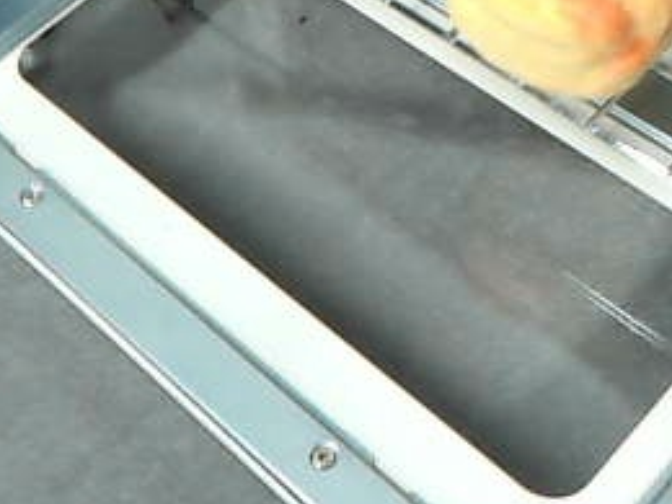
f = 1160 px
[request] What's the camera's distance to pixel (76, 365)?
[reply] 37.8 cm
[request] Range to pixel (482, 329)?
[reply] 35.9 cm
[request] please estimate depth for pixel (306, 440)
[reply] 31.7 cm
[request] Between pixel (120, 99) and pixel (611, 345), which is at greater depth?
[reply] Pixel (120, 99)
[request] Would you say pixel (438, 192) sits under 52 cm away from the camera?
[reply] Yes
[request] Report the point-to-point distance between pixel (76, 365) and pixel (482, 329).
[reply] 13.1 cm
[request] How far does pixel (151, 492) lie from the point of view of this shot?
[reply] 35.5 cm
